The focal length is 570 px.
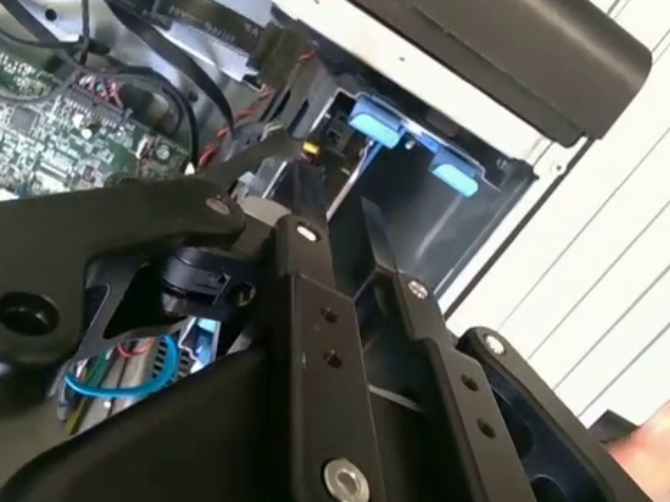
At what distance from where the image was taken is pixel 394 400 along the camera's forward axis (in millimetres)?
95

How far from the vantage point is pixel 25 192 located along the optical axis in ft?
1.02

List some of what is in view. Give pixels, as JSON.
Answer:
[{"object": "disk wire", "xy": [263, 112]}]

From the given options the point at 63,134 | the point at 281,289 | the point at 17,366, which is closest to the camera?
the point at 17,366

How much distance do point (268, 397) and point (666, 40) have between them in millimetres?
350

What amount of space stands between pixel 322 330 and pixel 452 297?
4.62 inches

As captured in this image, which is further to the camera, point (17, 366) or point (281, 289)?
point (281, 289)

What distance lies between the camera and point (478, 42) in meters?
0.16

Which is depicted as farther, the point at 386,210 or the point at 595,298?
the point at 595,298

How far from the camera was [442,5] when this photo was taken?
15.2 cm

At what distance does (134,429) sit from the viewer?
2.66 inches

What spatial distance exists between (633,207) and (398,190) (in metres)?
0.20

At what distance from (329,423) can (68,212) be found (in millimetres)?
51

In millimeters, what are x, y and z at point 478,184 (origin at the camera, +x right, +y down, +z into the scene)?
(46, -21, 186)

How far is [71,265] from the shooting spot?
7.7cm

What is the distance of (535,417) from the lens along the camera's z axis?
106mm

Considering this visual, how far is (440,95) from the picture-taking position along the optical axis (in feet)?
0.54

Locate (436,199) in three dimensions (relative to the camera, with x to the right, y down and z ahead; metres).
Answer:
(0.042, -0.022, 0.240)
